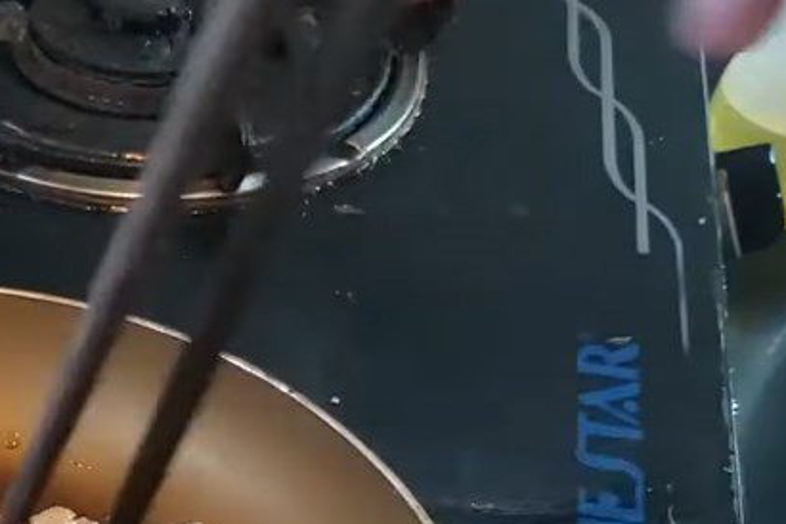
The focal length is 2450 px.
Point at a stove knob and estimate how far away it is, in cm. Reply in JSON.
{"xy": [750, 197], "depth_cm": 79.3}
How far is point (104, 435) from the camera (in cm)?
67.2
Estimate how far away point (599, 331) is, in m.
0.74
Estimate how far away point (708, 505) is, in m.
0.69
